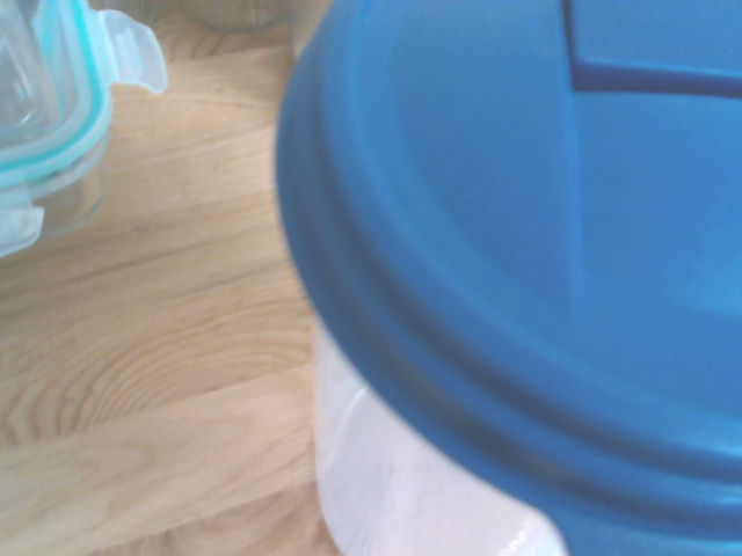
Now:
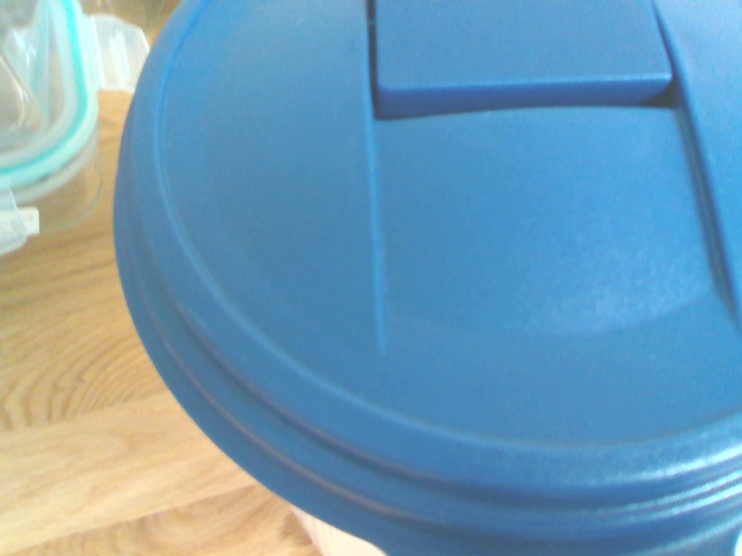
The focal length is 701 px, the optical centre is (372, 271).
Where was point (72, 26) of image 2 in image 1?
[78, 22]
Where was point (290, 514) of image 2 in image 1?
[321, 521]
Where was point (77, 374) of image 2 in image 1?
[86, 384]
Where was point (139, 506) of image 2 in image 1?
[163, 520]
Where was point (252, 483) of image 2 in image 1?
[281, 488]
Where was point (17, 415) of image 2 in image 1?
[23, 428]
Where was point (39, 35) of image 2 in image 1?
[47, 26]
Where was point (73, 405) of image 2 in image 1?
[84, 417]
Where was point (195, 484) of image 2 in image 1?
[221, 494]
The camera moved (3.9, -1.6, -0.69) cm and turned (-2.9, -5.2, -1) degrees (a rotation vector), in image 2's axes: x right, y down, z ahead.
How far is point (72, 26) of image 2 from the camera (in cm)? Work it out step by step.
Match in image 1: (78, 22)
Lens distortion: small
Corrected for the turn = (78, 22) rotated by (2.9, 5.2, 1) degrees = (150, -14)
Shift in x = 150 − 72 = 78 px
Pixels from centre = 150 − 372 = -222 px
Depth = (focal length × move right − pixels from centre × move ahead) ÷ shift = (701 × 3.9 − (-222) × (-0.69)) ÷ 78 = (2733.9 − 153.18) ÷ 78 = 2580.72 ÷ 78 = 33.1 cm
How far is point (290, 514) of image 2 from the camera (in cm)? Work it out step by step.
Match in image 1: (321, 521)
Lens distortion: small
Corrected for the turn = (321, 521) rotated by (2.9, 5.2, 1) degrees = (381, 481)
Shift in x = 381 − 290 = 91 px
Pixels from centre = 381 − 372 = 9 px
Depth = (focal length × move right − pixels from centre × move ahead) ÷ shift = (701 × 3.9 − 9 × (-0.69)) ÷ 91 = (2733.9 − (-6.21)) ÷ 91 = 2740.11 ÷ 91 = 30.1 cm
